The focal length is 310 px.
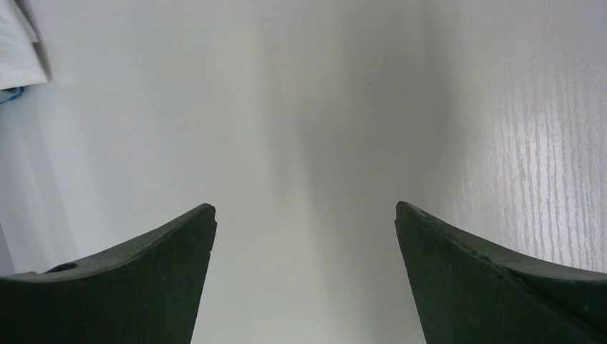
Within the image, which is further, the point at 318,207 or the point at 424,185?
the point at 318,207

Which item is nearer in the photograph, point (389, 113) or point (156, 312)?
point (156, 312)

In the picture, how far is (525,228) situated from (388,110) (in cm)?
11.9

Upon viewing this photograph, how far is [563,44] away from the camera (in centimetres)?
17.4

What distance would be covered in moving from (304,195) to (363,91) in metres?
0.100

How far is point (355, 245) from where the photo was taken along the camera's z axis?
25.6cm

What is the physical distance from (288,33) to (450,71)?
12.8 centimetres

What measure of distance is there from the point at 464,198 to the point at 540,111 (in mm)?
69

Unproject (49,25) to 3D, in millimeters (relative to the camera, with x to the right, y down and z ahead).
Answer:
(-339, -196, 403)

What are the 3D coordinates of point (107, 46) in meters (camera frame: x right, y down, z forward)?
(-0.233, -0.148, 0.357)

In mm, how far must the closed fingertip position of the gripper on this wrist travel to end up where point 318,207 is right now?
117

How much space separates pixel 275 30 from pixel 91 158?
32.4cm

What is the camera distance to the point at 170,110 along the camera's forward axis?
327 mm

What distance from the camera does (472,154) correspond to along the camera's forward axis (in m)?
0.205

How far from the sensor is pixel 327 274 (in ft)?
0.898

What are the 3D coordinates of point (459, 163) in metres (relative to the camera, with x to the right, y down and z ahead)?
(0.105, -0.007, 0.210)

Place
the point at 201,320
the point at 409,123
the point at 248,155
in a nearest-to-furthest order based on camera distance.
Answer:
1. the point at 409,123
2. the point at 248,155
3. the point at 201,320

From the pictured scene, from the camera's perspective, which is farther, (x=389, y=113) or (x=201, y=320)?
(x=201, y=320)

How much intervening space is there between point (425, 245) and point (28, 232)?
0.705 meters

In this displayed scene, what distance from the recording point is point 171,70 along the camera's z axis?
1.035ft

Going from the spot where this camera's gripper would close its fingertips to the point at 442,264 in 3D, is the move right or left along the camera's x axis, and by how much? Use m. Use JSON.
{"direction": "right", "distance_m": 0.045}

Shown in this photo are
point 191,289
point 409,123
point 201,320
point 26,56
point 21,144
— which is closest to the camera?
point 191,289

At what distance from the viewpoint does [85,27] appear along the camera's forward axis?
369mm

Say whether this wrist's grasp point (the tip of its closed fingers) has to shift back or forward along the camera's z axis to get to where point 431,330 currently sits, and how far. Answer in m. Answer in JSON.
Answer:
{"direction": "back", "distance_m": 0.042}

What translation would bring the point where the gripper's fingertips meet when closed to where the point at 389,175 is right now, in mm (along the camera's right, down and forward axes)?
(63, -15, 84)

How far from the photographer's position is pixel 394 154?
0.750 ft

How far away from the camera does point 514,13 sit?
0.595 ft
